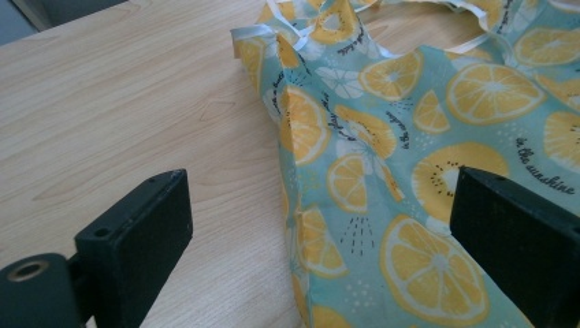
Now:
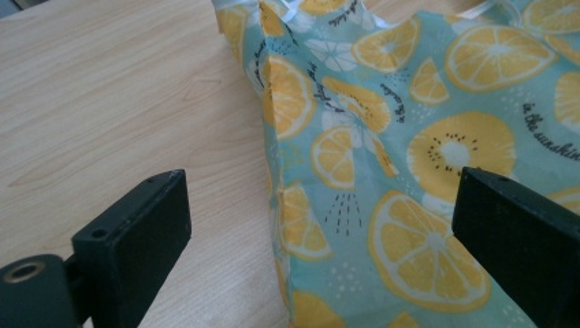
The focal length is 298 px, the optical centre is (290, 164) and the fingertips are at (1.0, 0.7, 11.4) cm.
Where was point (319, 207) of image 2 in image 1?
[335, 229]
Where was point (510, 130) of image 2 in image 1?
[505, 161]
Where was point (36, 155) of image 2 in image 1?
[59, 170]
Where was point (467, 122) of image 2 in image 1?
[466, 151]
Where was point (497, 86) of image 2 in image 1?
[493, 121]
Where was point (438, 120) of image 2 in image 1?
[440, 149]
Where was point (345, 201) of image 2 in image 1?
[359, 224]
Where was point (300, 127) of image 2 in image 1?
[316, 154]
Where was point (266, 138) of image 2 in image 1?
[282, 162]
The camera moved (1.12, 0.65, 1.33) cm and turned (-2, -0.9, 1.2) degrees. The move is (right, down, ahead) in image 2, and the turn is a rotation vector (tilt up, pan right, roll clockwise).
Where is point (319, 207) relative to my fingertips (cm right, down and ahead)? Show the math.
Same point in image 1: (335, 229)
Lens distortion: small
Corrected for the turn = (335, 229) rotated by (2, 0.9, -1.2) degrees = (341, 217)
Shift in x = 341 - 319 = 22 px
Pixels from centre = 341 - 290 = 51 px
Depth = (focal length · move right - pixels from centre · move ahead) / shift = (298 · 1.12 - 51 · 1.33) / 22 = (333.76 - 67.83) / 22 = 265.93 / 22 = 12.1 cm
Right of the camera = (x - centre x) · depth / focal length = (319 - 290) · 12.1 / 298 = 1.2 cm
Down from the camera = (y - centre y) · depth / focal length = (207 - 164) · 12.1 / 298 = 1.7 cm
Offset = (right, down, depth) - fingertips = (1.2, 1.7, 12.1) - (1.0, 0.7, 11.4) = (0.2, 1.0, 0.7) cm
Would closing now pinch that exact spot? maybe
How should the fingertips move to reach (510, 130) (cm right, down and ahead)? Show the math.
Same point in image 1: (505, 161)
Lens distortion: small
Corrected for the turn = (505, 161) rotated by (2, 0.9, -1.2) degrees = (512, 146)
Shift in y = 146 - 130 = 16 px
Pixels from centre = 146 - 164 = -18 px
Depth = (focal length · move down - pixels from centre · move ahead) / shift = (298 · 0.65 - (-18) · 1.33) / 16 = (193.7 - (-23.94)) / 16 = 217.64 / 16 = 13.6 cm
Right of the camera ≈ 10.2 cm
Down from the camera ≈ -1.6 cm
Offset = (right, down, depth) - fingertips = (10.2, -1.6, 13.6) - (1.0, 0.7, 11.4) = (9.2, -2.3, 2.2) cm
Would closing now pinch that exact spot? no
